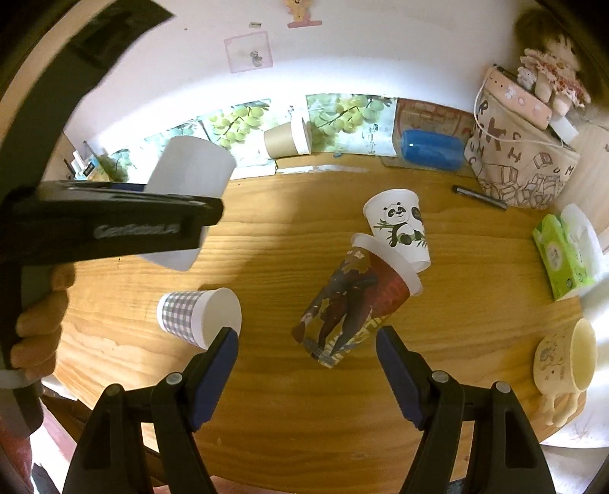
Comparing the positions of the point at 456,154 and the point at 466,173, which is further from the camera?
the point at 466,173

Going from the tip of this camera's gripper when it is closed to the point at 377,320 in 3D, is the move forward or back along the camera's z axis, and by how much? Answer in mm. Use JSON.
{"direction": "forward", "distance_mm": 66}

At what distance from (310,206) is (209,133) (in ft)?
0.90

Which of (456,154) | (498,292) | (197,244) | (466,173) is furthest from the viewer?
(466,173)

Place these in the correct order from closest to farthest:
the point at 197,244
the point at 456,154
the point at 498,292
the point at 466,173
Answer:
the point at 197,244 < the point at 498,292 < the point at 456,154 < the point at 466,173

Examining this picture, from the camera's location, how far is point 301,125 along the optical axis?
1.067 ft

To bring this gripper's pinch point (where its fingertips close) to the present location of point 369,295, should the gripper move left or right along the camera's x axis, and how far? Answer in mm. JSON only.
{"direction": "right", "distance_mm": 50}

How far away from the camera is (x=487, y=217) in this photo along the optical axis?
0.29 meters

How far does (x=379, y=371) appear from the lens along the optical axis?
22.3cm

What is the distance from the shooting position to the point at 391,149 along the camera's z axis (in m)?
0.37

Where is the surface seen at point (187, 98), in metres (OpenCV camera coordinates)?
(-0.221, -0.311, 0.304)

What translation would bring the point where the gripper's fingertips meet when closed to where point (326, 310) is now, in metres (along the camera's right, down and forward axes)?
(0.014, -0.001, 0.067)

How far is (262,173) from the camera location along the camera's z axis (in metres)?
0.37

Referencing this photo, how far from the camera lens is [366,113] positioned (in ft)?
1.10

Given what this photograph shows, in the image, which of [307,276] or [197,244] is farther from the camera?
[307,276]

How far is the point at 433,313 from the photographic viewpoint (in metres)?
0.24

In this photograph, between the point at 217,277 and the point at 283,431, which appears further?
the point at 217,277

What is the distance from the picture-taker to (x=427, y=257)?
0.23 metres

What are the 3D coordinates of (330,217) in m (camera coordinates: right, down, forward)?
(0.031, -0.069, 0.317)

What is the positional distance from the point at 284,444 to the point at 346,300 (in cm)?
17.0

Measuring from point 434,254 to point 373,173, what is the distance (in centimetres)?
16.6

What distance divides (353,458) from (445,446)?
0.20 m

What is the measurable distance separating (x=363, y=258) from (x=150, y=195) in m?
0.17

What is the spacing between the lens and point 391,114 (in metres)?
0.33

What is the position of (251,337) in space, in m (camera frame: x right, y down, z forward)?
(-0.064, 0.079, 0.255)

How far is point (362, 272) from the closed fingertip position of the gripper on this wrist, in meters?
0.09

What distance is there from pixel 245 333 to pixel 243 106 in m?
0.37
